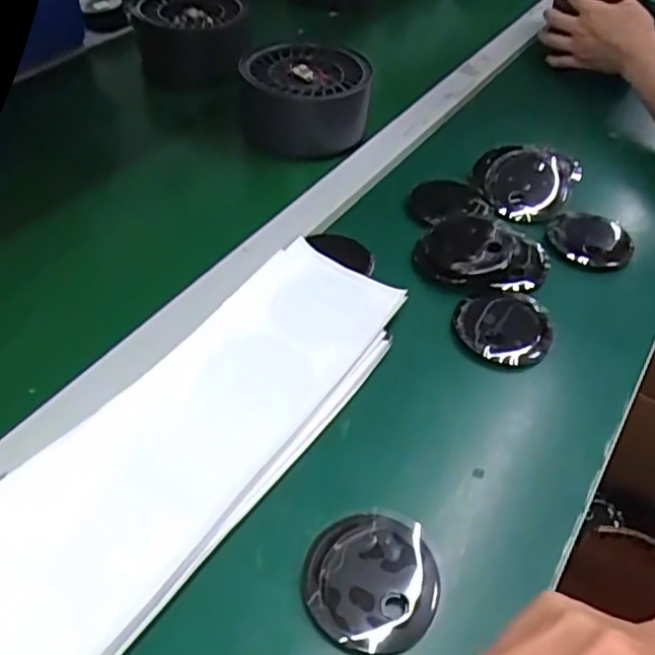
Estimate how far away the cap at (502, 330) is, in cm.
51.8
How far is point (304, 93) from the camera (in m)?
0.654
